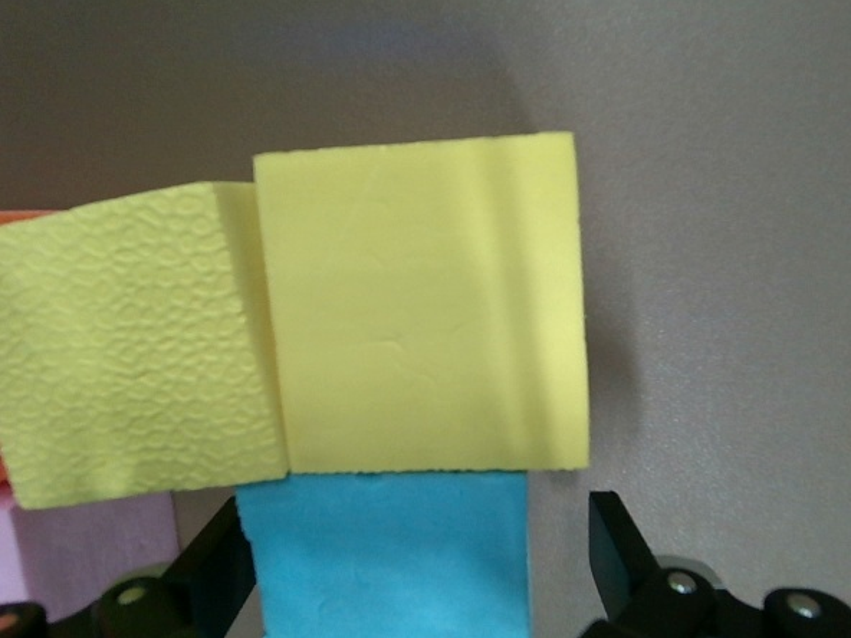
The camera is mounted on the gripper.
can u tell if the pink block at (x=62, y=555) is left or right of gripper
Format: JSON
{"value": "left"}
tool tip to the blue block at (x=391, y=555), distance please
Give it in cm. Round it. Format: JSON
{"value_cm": 5}
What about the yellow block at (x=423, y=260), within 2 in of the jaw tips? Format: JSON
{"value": false}
